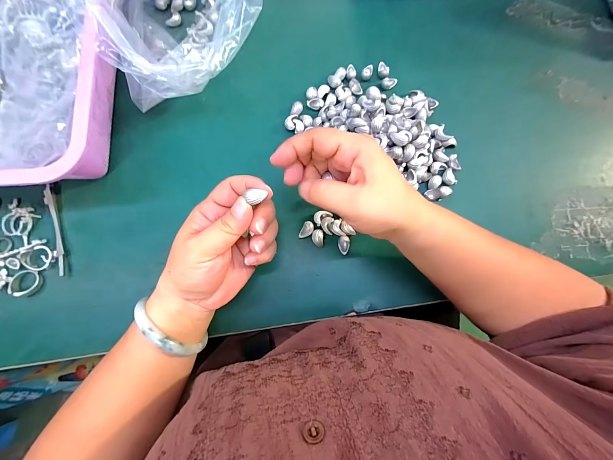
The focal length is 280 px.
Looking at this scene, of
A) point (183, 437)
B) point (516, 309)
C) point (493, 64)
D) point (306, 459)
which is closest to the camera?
point (306, 459)

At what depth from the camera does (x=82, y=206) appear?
0.309m

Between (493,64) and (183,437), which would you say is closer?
(183,437)

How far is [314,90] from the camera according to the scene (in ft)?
1.082

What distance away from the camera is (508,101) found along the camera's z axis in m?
0.345

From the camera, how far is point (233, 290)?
244mm

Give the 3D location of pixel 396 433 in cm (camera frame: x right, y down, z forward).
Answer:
(5.0, 11.2, 15.4)

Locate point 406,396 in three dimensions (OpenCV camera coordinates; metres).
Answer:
(0.059, 0.099, 0.166)

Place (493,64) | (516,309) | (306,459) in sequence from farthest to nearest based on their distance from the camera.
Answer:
(493,64) > (516,309) > (306,459)

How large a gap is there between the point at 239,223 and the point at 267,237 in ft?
0.091

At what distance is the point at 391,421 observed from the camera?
0.521ft

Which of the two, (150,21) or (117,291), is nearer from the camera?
(117,291)

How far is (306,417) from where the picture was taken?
171 mm

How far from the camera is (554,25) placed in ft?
1.179

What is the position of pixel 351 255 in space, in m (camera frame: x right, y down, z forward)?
(0.049, 0.028, 0.305)

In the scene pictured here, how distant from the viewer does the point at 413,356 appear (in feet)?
0.615

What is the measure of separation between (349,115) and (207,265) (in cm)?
23.0

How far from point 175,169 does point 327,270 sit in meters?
0.207

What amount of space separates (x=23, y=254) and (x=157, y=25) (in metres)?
0.303

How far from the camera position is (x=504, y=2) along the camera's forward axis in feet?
1.198

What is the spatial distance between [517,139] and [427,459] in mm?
345

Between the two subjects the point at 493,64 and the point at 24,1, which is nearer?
the point at 24,1
